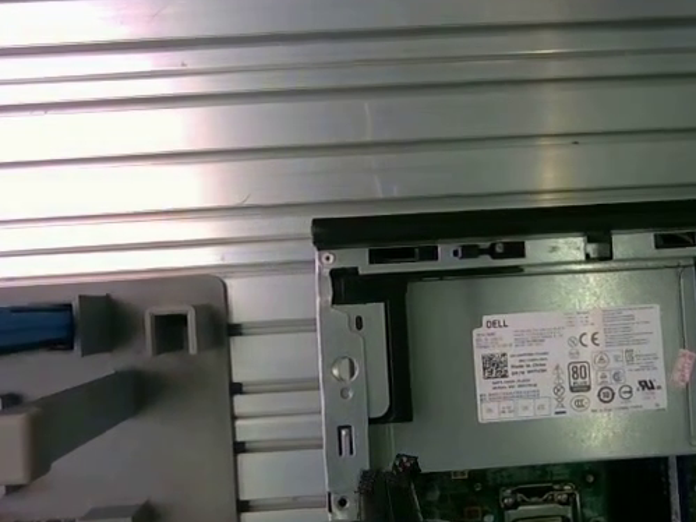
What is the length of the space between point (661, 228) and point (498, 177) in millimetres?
176

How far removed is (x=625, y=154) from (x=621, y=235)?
20.4cm

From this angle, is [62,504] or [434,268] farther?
[62,504]

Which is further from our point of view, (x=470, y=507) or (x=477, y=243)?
(x=470, y=507)

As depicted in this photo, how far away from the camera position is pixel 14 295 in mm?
365

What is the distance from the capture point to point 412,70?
1.261 feet

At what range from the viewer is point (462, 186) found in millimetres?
380

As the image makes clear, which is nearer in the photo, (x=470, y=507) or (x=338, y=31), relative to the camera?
(x=470, y=507)

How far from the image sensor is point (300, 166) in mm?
379

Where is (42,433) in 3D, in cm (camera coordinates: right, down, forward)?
(-13.2, 7.5, 23.6)

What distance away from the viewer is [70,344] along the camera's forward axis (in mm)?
327

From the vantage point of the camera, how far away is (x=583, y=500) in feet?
1.153

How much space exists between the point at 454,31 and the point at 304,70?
0.107m

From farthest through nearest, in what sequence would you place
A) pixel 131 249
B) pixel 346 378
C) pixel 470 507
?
1. pixel 131 249
2. pixel 470 507
3. pixel 346 378

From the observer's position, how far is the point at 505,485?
1.150 ft

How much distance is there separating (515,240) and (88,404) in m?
0.235

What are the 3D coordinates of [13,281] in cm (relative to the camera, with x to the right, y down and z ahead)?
(-22.7, 1.4, 37.2)

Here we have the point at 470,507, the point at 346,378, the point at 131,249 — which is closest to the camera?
the point at 346,378

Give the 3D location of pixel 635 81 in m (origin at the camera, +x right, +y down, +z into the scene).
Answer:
(0.202, -0.126, 0.387)

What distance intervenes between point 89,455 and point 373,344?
0.256m

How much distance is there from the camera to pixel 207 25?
15.07 inches

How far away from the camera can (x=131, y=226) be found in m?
0.375

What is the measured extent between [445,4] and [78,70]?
257mm
